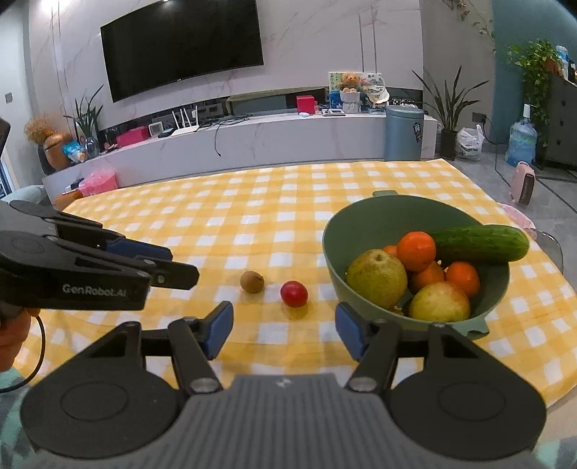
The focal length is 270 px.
which is deeper the low white TV bench at x=252, y=140 or the green bowl at x=334, y=220
the low white TV bench
Does the cucumber at x=479, y=242 appear closer to the camera than the small red tomato at x=294, y=294 in this picture?
yes
what depth is pixel x=498, y=173 at
1521 mm
How far into the scene is the grey bin at x=403, y=132, counting from the camera?
1431 mm
In this picture, how far from the camera is the brown kiwi at x=252, y=281?
311 mm
Is it more than 1000 mm from the camera to pixel x=173, y=71?
yes
